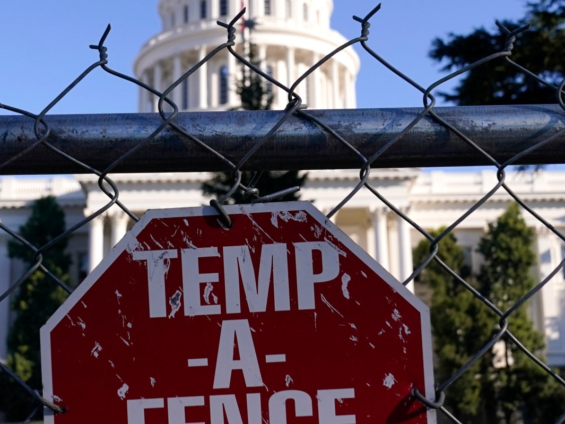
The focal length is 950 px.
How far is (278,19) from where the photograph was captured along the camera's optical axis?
59.3 m

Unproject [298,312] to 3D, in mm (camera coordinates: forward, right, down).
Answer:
(1365, 23, 144)

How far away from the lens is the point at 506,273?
46.4m

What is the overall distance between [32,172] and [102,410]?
0.42 m

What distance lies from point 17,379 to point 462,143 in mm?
811

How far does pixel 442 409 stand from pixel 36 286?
42.5 m

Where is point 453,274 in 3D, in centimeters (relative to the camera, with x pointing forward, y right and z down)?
(167, 29, 11)

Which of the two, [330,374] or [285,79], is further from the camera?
[285,79]

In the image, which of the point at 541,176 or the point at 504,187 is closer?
the point at 504,187

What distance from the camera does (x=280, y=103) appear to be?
103 ft

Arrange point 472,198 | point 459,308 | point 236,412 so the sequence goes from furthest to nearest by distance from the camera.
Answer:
point 472,198, point 459,308, point 236,412

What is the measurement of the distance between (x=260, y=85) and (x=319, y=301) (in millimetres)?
18847

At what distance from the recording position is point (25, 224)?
48778 millimetres

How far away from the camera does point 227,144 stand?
1.49 meters

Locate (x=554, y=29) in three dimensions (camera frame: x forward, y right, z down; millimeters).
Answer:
(13610, 3713, -2509)

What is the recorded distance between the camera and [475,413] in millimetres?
42110

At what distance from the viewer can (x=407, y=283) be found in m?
1.51

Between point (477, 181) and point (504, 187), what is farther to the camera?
point (477, 181)

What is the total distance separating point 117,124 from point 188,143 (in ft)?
0.38

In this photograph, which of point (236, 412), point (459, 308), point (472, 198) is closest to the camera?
point (236, 412)

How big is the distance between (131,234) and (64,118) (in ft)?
0.83

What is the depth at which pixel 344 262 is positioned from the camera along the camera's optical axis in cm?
138

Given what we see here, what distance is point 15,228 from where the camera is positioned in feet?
159
